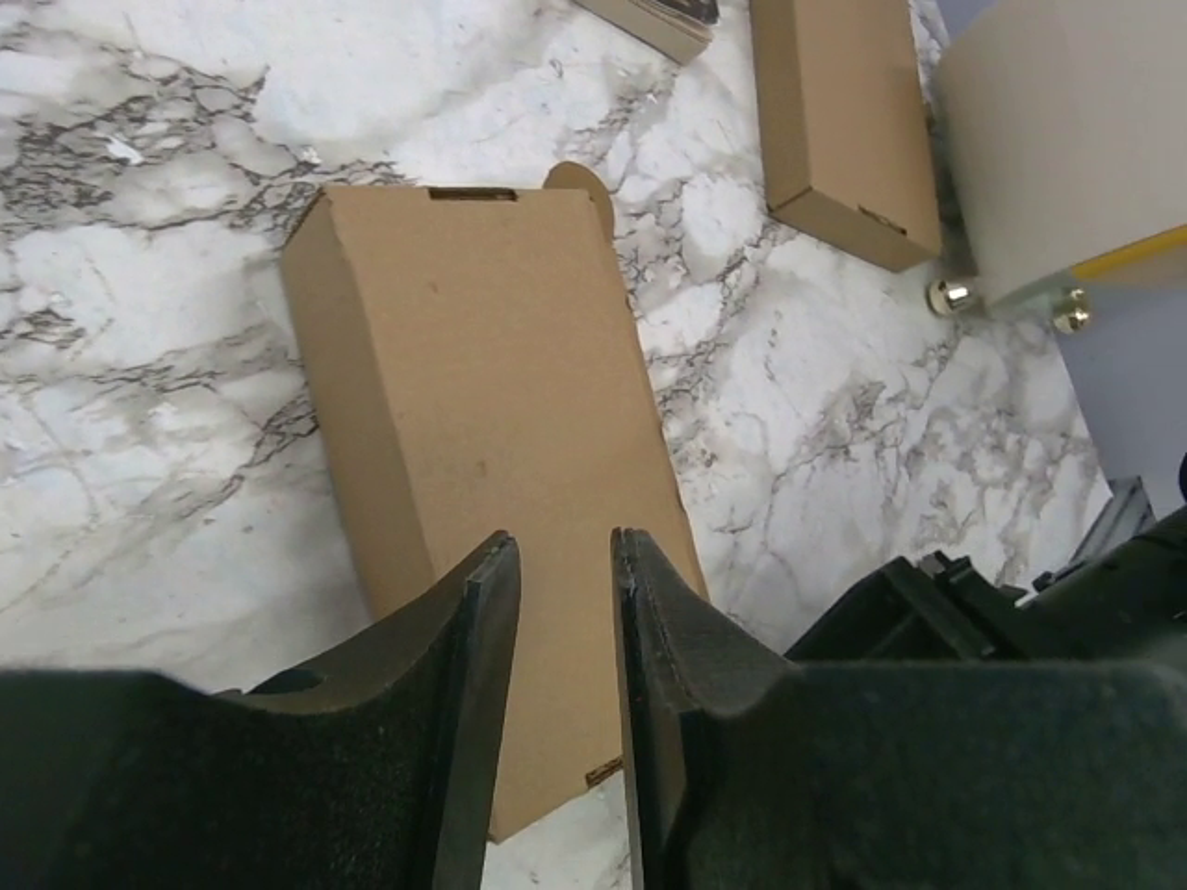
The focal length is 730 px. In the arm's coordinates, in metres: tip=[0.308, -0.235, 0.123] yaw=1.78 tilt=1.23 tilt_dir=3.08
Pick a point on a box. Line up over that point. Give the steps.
Box: at (464, 319)
Going straight down, the gripper lands at: (372, 584)
Error right in the image ~ 0.000 m
Error up in the image ~ 0.071 m
Image right, in the arm's axes = (cos(yaw), sin(yaw)) = (cos(1.78), sin(1.78)) = (-0.208, 0.978)
Image up, in the arm's axes = (-sin(yaw), cos(yaw)) = (-0.978, -0.208)
Move = error right * image right + error up * image up = 0.000 * (-0.208, 0.978) + 0.071 * (-0.978, -0.208) = (-0.069, -0.015) m
Goal = tip + move = (0.308, -0.235) + (-0.069, -0.015) = (0.239, -0.250) m
Length of the move = sqrt((-0.069)**2 + (-0.015)**2) = 0.071 m
Lined up to begin with (within 0.02 m)? 0.071 >= 0.02, so no
